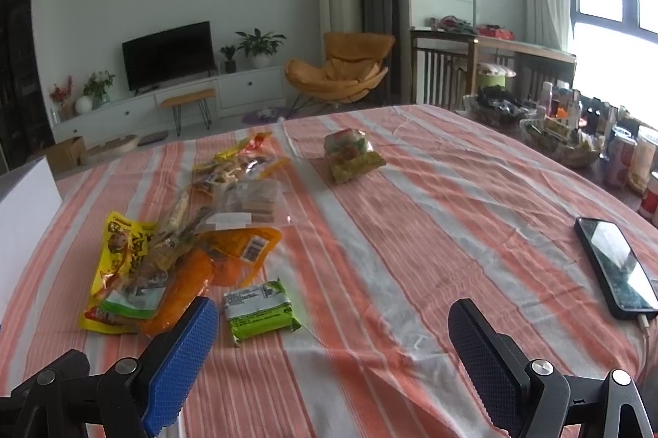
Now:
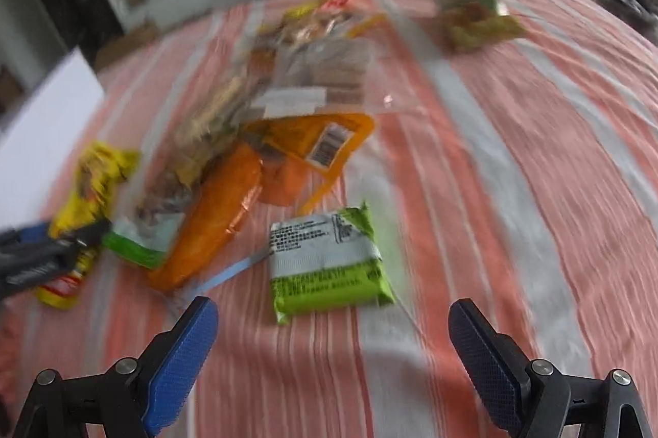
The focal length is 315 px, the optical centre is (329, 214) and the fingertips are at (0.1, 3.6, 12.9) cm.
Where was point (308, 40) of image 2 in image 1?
[235, 179]
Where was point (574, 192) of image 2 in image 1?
[415, 258]
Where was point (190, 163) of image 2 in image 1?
[163, 258]
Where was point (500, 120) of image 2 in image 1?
[363, 225]
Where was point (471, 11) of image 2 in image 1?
[347, 153]
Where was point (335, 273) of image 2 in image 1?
[266, 312]
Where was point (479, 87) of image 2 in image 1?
[351, 206]
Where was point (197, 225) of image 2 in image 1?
[176, 294]
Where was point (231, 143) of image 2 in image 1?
[190, 248]
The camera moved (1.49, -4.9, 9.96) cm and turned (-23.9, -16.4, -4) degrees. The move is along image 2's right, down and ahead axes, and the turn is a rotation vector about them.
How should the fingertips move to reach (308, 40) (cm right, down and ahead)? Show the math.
Match in image 1: (235, 179)
Lens distortion: too large to triangulate
Depth ~ 27.3 cm
Right of the camera ~ -2.1 cm
Down from the camera ~ -17.0 cm
From the fingertips = (right, down, depth) - fingertips = (-2.1, -17.0, 27.3) - (0.1, 3.6, 12.9) = (-2.2, -20.6, 14.4) cm
Is that point where the fingertips would close? no
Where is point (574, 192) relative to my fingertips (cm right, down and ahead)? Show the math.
Match in image 1: (415, 258)
Lens distortion: too large to triangulate
Depth ~ 13.6 cm
Right of the camera ~ 13.6 cm
Down from the camera ~ -1.2 cm
From the fingertips = (right, down, depth) - fingertips = (13.6, -1.2, 13.6) - (0.1, 3.6, 12.9) = (13.5, -4.8, 0.7) cm
Is that point where the fingertips would close? no
